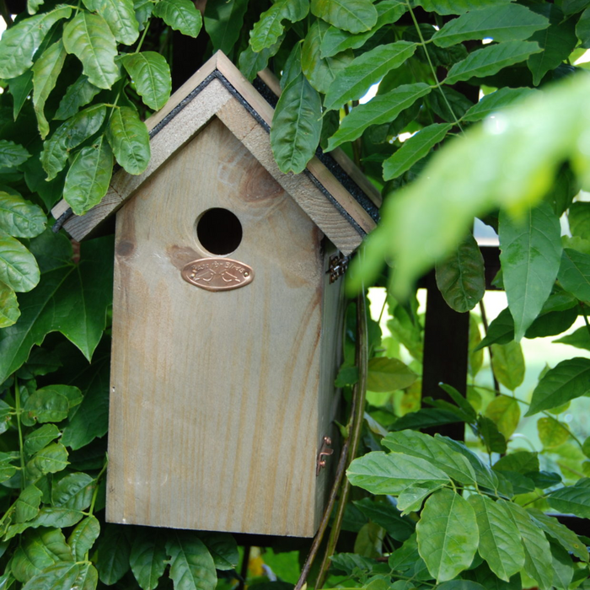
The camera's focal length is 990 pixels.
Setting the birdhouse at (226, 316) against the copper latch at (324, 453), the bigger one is the birdhouse.
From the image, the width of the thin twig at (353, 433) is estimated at 0.007 metres.
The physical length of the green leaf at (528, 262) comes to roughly 0.069 metres.
